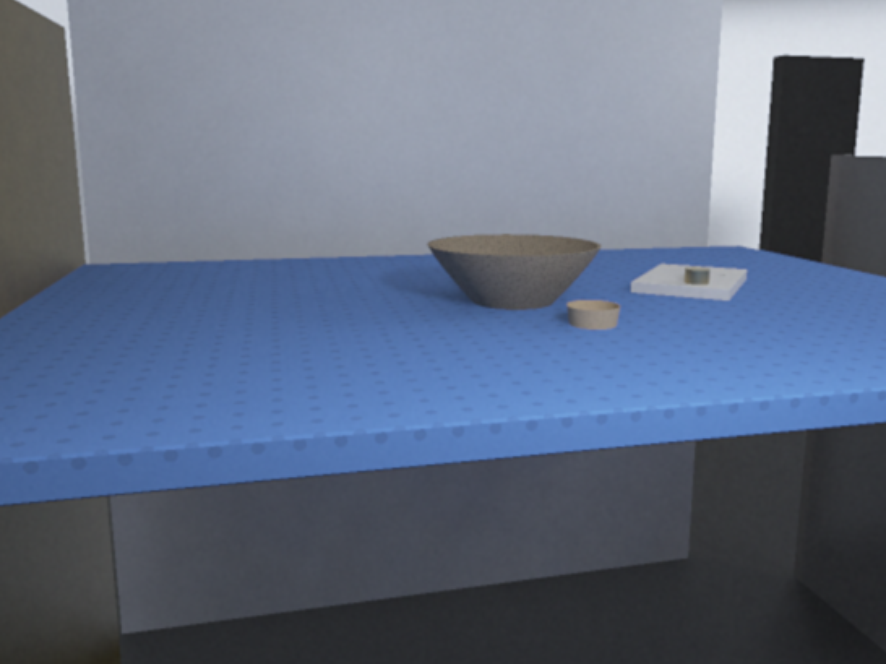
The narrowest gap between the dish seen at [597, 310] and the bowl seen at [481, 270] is 3.8 cm.
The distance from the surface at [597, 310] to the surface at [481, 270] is 14.0 cm.
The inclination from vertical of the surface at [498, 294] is 41 deg.
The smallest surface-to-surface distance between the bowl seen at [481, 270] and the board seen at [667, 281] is 8.6 cm.
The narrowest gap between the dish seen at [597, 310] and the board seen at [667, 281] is 17.5 cm.
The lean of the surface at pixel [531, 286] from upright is 39 deg.
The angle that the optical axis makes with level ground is 13 deg.
